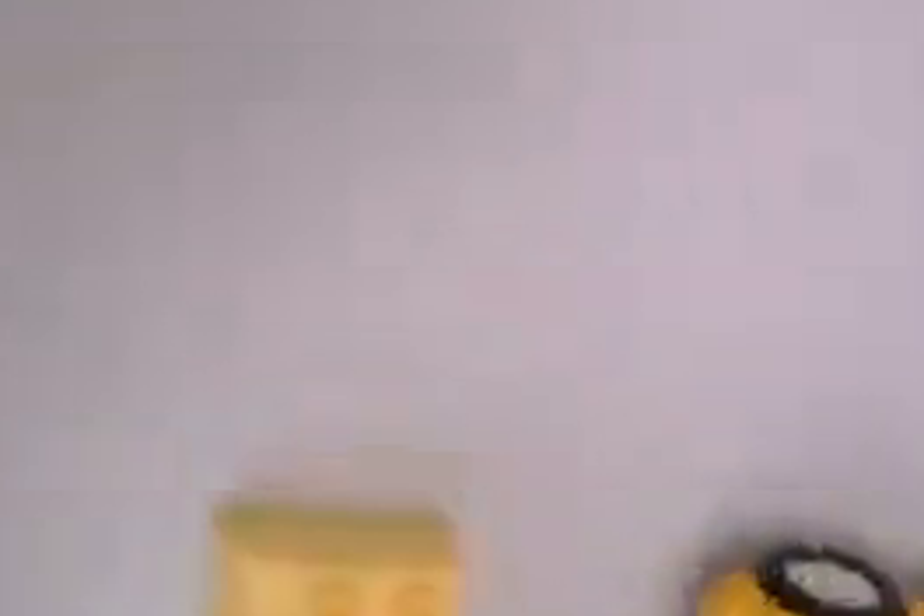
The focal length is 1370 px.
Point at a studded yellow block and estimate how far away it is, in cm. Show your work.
Pixel: (334, 614)
Edges: (208, 610), (460, 610)
Size in pixels = 460 − 208 = 252 px
True size ≈ 5.0 cm
Distance = focal length × true size / size in pixels = 1370 × 5.0 / 252 = 27.2 cm
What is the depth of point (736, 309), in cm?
26.4
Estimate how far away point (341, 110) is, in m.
0.253
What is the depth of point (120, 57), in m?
0.249
